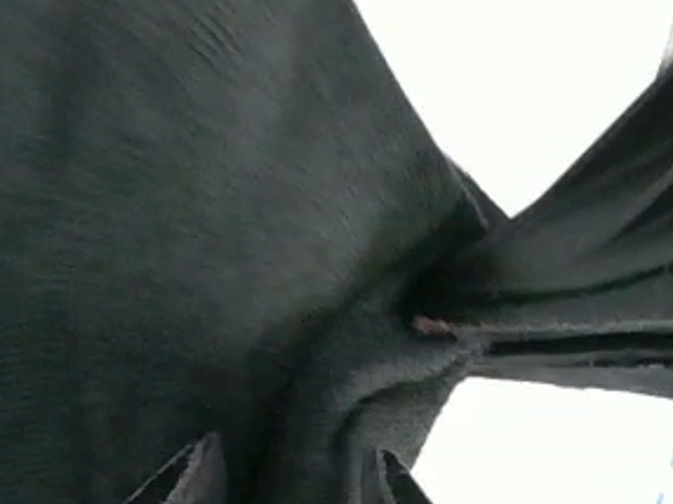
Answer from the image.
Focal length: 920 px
Q: How far from the camera would you say the spot at pixel x=316, y=83 is?
A: 15.4cm.
Q: From the camera, how far is the spot at pixel x=610, y=12?
A: 21.8cm.
Q: Could you estimate how far the spot at pixel x=509, y=307 is from the camera?
A: 15.5cm.
Q: I want to know how far the spot at pixel x=507, y=140 is from the camera.
A: 20.3cm.
